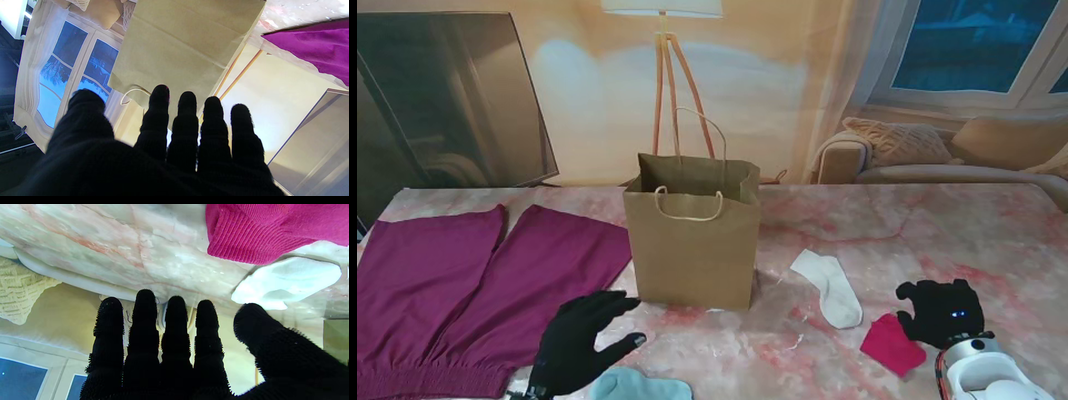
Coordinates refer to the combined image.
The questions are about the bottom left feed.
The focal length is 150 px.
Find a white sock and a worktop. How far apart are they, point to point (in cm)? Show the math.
White sock: pixel (286, 280), depth ≈ 18.3 cm
Worktop: pixel (109, 244), depth ≈ 23.2 cm
Difference across the image ≈ 24.8 cm
Depth difference = 23.2 - 18.3 = 4.9 cm
Straight-line distance = √(difference across the image² + depth difference²) = √(24.8² + 4.9²) = 25.3 cm
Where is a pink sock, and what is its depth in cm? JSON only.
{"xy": [259, 233], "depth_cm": 10.4}
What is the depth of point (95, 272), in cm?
42.9
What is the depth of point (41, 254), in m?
0.408
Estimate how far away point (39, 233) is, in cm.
26.4
